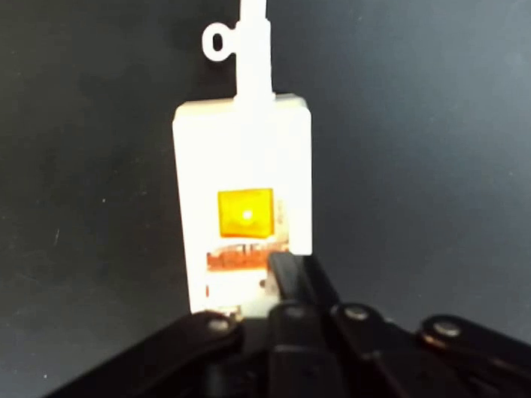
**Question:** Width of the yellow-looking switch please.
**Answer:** It's about 2.0cm across.

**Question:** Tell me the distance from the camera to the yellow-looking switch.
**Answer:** I'd say 20.0cm.

